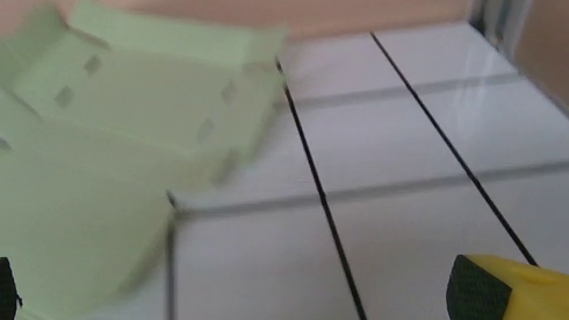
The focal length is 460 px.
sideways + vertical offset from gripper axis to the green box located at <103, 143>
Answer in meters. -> 0.095 left, 0.111 down
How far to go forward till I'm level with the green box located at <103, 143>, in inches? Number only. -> 9.7
